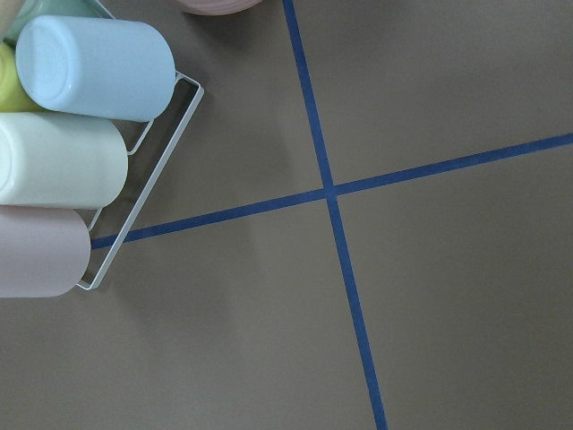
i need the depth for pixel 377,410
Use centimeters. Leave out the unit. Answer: 39
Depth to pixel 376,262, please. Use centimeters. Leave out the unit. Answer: 39
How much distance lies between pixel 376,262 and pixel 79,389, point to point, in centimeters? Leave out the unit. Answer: 32
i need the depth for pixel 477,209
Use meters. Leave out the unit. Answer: 0.39
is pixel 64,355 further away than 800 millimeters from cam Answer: nope
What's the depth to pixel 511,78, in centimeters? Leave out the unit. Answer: 39
